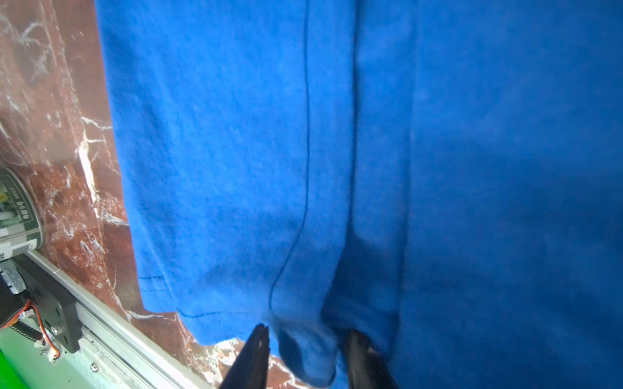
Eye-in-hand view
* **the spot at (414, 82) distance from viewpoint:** 0.062 m
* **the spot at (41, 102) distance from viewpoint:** 0.152 m
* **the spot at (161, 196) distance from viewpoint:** 0.107 m
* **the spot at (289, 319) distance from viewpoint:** 0.088 m
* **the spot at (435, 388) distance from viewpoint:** 0.077 m
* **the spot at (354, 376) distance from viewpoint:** 0.080 m
